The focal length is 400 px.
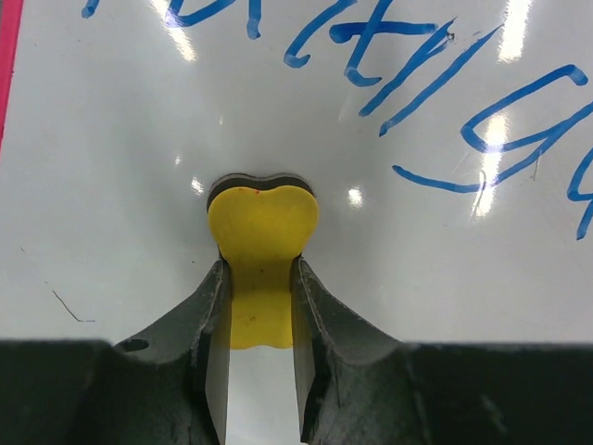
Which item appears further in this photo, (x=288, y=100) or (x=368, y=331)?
(x=288, y=100)

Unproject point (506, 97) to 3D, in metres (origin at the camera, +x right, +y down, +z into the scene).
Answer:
(0.068, -0.041, 0.136)

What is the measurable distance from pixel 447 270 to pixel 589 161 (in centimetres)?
6.2

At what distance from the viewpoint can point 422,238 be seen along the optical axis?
16.1cm

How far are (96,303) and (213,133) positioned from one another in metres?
0.10

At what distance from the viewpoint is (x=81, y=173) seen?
0.14 metres

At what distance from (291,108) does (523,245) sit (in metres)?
0.11

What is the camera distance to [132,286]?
0.17 metres

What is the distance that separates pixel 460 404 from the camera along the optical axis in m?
0.03

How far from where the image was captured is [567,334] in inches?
7.31

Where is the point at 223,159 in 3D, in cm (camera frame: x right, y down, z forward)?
(-2.6, -2.3, 14.3)

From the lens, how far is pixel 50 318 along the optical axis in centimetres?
17.5

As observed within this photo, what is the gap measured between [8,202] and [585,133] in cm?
21.1

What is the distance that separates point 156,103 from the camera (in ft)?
0.44

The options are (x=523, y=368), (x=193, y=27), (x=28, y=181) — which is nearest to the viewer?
(x=523, y=368)

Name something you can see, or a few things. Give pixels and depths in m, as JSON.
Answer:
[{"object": "blue writing", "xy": [466, 131], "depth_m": 0.141}, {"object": "yellow eraser", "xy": [261, 246], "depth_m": 0.139}]

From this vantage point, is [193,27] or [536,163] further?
[536,163]

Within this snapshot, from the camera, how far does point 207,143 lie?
14.0 centimetres
